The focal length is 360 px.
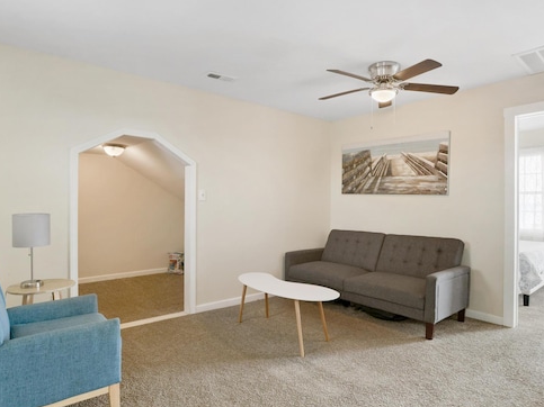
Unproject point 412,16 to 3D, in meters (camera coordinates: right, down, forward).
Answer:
(0.94, -1.25, 2.37)

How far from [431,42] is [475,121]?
1531 millimetres

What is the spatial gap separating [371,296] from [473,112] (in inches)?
89.7

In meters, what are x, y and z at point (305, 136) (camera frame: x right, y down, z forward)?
(0.49, -0.97, 5.17)

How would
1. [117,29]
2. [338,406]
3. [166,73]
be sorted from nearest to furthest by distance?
[338,406]
[117,29]
[166,73]

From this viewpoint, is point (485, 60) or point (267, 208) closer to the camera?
point (485, 60)

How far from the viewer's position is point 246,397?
2320mm

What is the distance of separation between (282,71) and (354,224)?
101 inches

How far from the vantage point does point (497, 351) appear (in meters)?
3.03

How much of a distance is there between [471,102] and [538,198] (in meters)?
3.64

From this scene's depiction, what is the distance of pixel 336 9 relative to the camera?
7.58ft

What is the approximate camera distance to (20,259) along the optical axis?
3037mm

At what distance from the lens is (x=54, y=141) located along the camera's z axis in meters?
3.19

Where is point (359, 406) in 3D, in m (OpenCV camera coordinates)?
(0.55, 1.26, 2.22)

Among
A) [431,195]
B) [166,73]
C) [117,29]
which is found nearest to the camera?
[117,29]

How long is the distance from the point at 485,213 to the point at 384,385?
7.56 feet

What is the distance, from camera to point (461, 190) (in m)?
3.99

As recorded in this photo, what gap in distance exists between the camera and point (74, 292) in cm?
323

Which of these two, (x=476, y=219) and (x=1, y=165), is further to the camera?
(x=476, y=219)

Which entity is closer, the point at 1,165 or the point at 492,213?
the point at 1,165

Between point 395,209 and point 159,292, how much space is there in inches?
133

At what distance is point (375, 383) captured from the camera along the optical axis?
2.49m

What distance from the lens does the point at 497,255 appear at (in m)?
3.69
